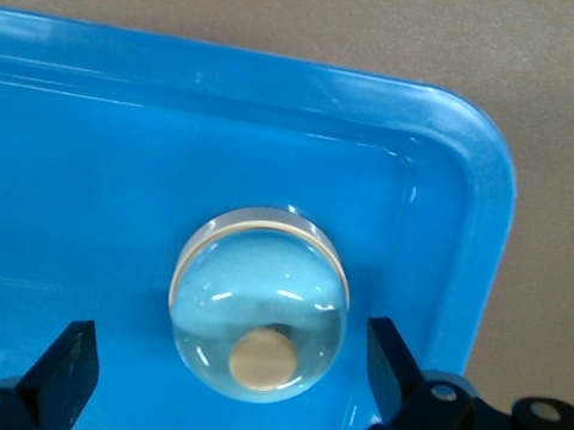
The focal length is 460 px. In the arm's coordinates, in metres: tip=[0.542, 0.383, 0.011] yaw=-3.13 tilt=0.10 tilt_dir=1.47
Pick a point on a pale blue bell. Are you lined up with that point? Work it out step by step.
Pale blue bell: at (259, 307)
Where the gripper would land: (231, 327)
Offset right in the picture ≈ 0.010 m
Offset up in the picture ≈ 0.022 m
Picture right, in the arm's axes = (cos(yaw), sin(yaw)) = (cos(-3.13), sin(-3.13)) = (-1.000, -0.012)
Picture up, in the arm's axes = (-sin(yaw), cos(yaw)) = (0.012, -1.000)
Move = offset right × picture right + offset up × picture up = 0.010 × (-1.000, -0.012) + 0.022 × (0.012, -1.000) = (-0.010, -0.022) m
Goal = tip + move = (0.542, 0.383) + (-0.010, -0.022) = (0.532, 0.361) m
Length of the move = √((-0.010)² + (-0.022)²) = 0.024 m
Lined up (within 0.02 m)? 0.024 ≥ 0.02, so no
